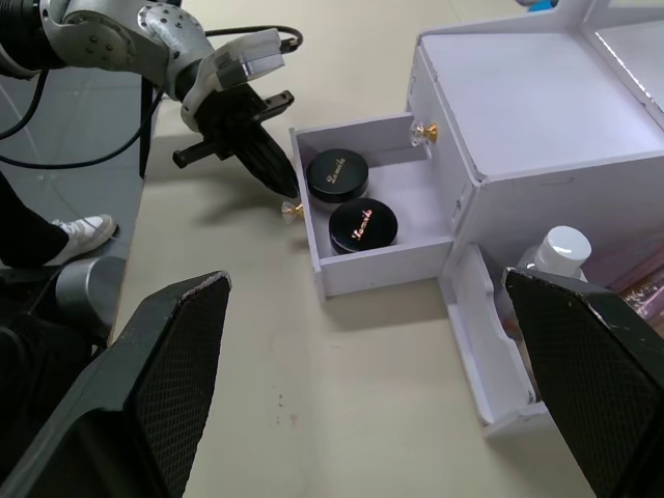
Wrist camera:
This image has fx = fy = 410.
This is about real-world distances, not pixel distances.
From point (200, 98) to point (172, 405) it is 29.4cm.
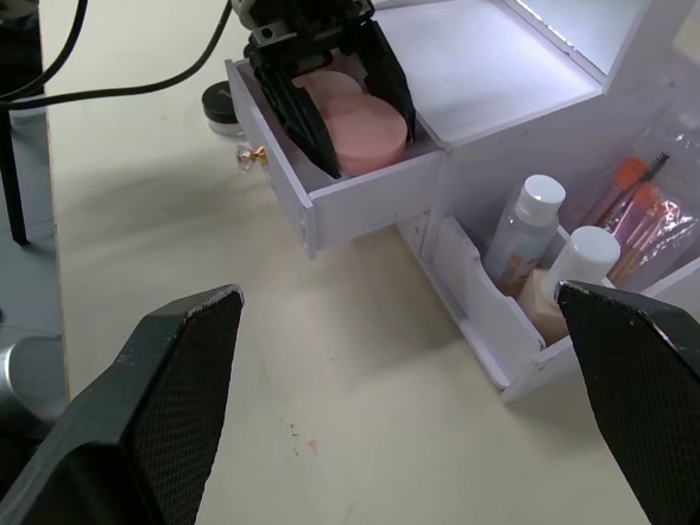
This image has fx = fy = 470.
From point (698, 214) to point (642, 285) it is 5.7cm.
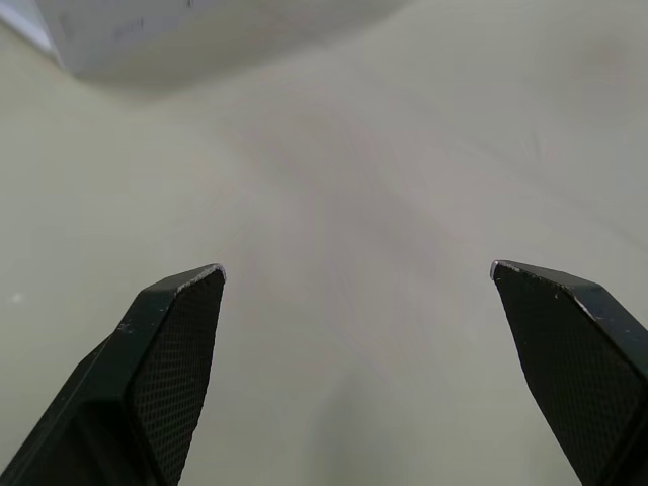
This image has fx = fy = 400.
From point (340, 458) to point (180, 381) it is 6.6cm.
